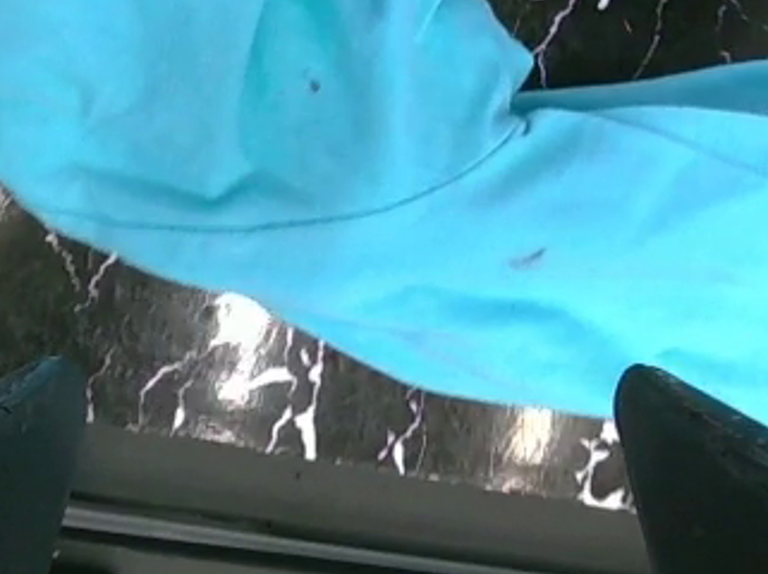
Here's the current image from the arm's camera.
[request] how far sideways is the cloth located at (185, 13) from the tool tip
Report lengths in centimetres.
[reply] 4.3 cm left, roughly.
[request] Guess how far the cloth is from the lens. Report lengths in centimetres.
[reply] Around 23.1 cm.
